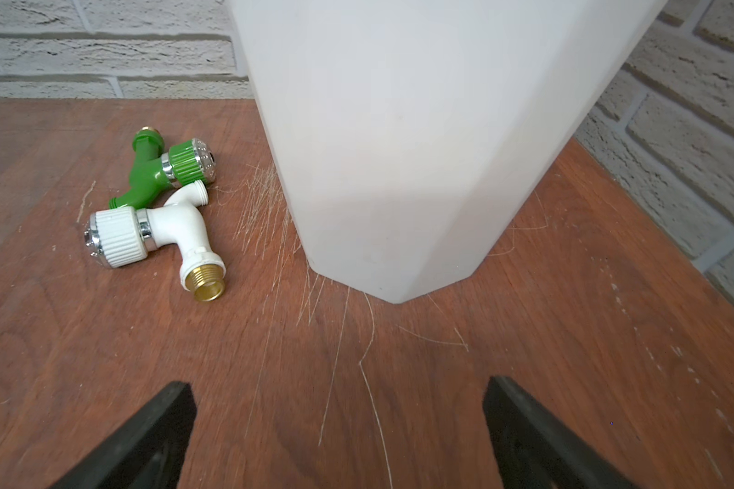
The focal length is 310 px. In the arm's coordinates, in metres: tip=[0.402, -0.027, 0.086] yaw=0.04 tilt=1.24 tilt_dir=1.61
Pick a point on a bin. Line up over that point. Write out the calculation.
Bin: at (393, 117)
Where the gripper would land: (345, 456)
Offset right in the image ≈ 0.018 m
Offset up in the image ≈ 0.072 m
Image right, in the arm's axes = (cos(yaw), sin(yaw)) = (cos(0.04), sin(0.04)) = (0.999, 0.040)
Image up, in the arm's axes = (-sin(yaw), cos(yaw)) = (-0.040, 0.999)
Move = offset right × image right + offset up × image up = 0.018 × (0.999, 0.040) + 0.072 × (-0.040, 0.999) = (0.015, 0.073) m
Target = tip + move = (0.402, -0.027) + (0.015, 0.073) = (0.417, 0.046) m
Distance to move = √(0.015² + 0.073²) = 0.075 m
Already lined up (within 0.02 m)? 0.075 ≥ 0.02, so no
